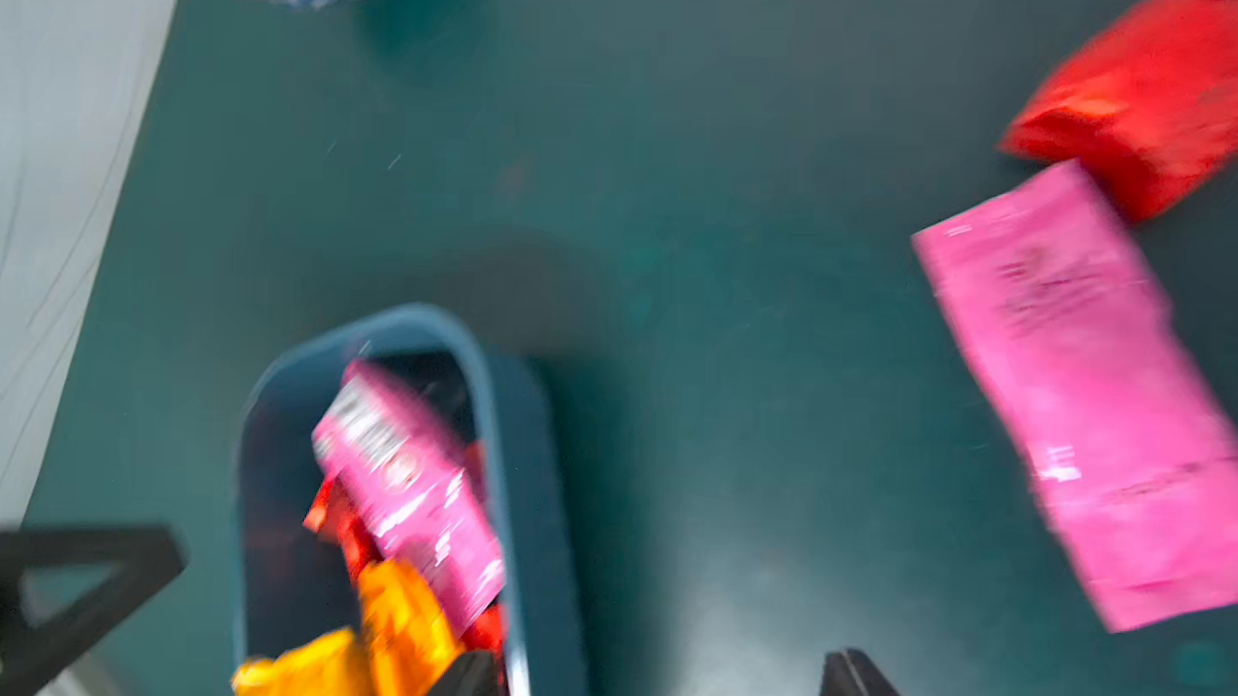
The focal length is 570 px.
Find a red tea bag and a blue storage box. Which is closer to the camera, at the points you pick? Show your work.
Red tea bag: at (1166, 95), depth ≈ 18.3 cm
Blue storage box: at (295, 582), depth ≈ 30.2 cm
Comparison: 18.3 < 30.2
Closer to the camera: red tea bag
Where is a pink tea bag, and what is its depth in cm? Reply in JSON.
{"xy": [1172, 529], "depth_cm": 17.3}
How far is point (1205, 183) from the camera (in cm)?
20.1
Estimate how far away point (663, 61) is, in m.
0.297
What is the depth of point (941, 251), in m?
0.220
